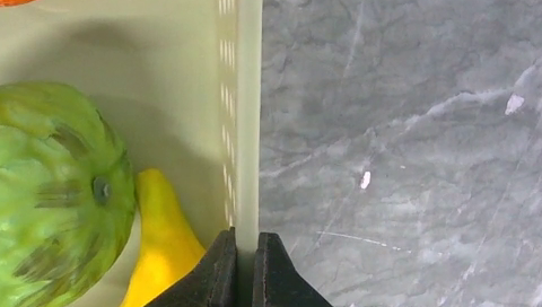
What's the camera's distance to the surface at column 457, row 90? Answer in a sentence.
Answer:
The depth of the surface at column 457, row 90 is 8.5 inches.
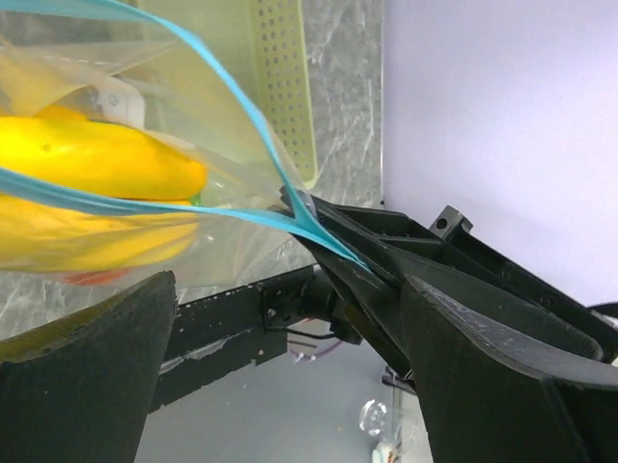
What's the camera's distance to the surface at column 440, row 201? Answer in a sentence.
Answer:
The depth of the surface at column 440, row 201 is 31.5 inches.
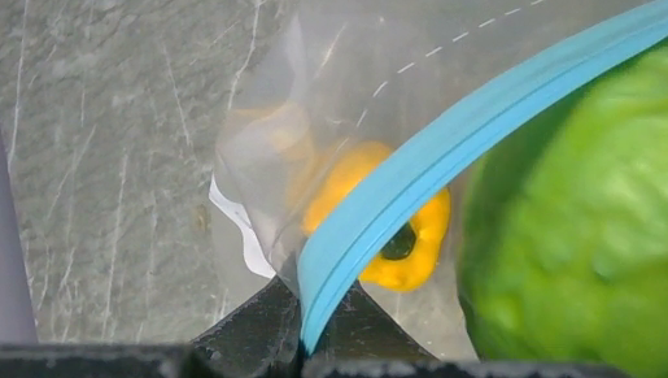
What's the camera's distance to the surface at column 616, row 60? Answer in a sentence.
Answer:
The depth of the surface at column 616, row 60 is 3.1 inches.
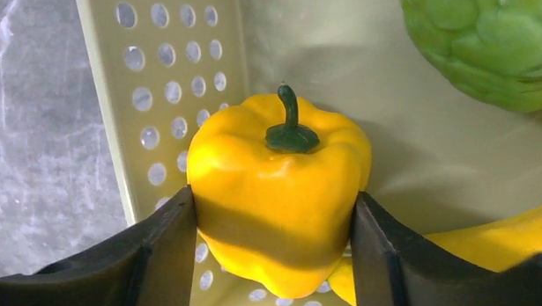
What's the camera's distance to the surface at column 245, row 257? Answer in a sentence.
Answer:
The depth of the surface at column 245, row 257 is 5.5 inches.
